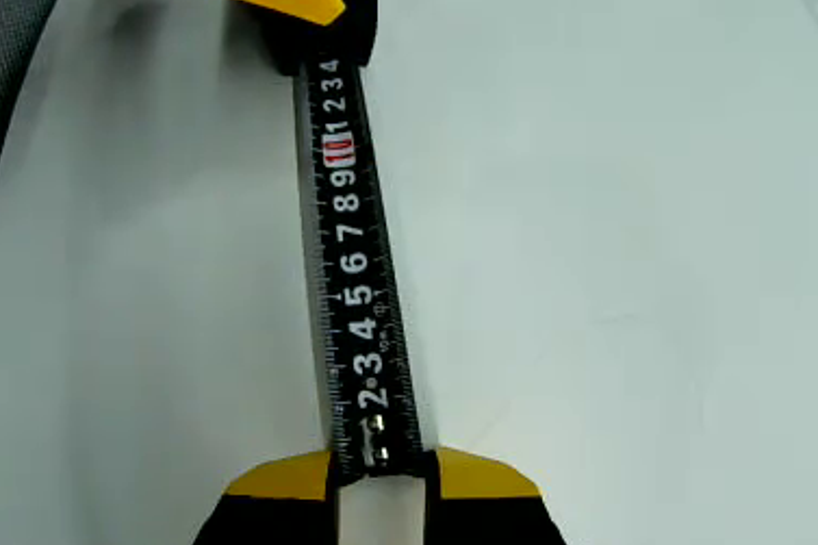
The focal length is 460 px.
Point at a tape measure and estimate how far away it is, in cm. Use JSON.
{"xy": [374, 431], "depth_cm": 10.8}
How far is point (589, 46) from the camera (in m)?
0.185
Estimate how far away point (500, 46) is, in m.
0.184
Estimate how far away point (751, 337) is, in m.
0.135
